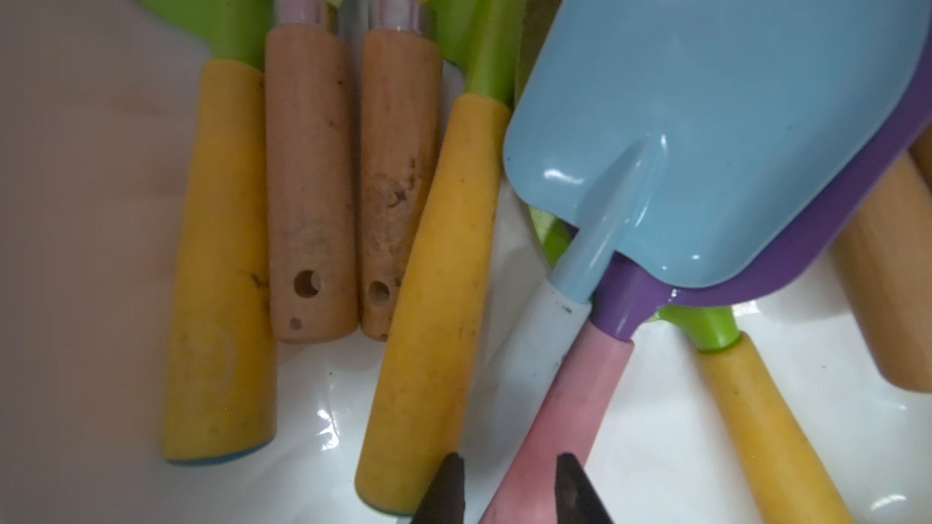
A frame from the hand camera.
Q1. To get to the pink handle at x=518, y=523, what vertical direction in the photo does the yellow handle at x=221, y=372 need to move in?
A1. Down

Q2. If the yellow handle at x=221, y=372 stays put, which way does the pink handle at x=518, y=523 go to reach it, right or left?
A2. Left

